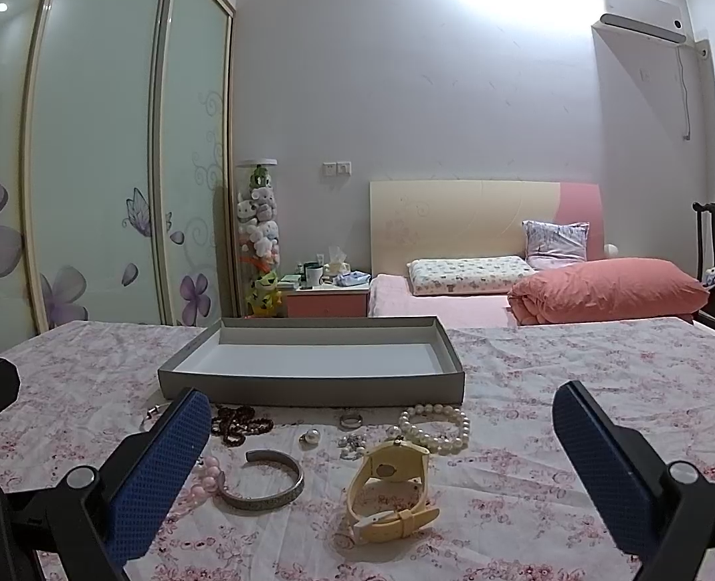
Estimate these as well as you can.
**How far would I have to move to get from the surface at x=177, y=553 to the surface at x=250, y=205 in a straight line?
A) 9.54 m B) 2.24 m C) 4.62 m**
B)

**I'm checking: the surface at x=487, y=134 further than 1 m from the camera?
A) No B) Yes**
B)

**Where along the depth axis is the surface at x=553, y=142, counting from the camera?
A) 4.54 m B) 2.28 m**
B)

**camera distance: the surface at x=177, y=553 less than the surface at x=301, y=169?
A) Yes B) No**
A)

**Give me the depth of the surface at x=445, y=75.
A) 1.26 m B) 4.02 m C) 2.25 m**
C)

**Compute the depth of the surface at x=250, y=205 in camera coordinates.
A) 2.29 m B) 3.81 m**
A)

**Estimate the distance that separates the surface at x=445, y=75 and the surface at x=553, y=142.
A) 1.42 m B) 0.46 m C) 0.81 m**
C)

